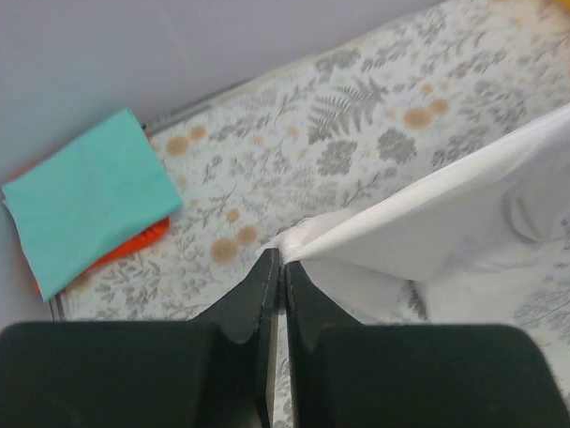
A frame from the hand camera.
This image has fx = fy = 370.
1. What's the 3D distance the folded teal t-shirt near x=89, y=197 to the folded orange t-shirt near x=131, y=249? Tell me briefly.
roughly 10.2 cm
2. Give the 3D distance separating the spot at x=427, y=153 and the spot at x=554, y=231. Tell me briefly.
It comes to 19.4 cm.
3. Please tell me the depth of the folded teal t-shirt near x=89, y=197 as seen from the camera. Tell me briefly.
The folded teal t-shirt near x=89, y=197 sits about 54.8 cm away.
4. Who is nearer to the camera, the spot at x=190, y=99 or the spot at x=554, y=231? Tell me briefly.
The spot at x=554, y=231, it seems.
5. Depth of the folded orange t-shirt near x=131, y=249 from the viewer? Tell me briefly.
Somewhere near 54.0 cm.
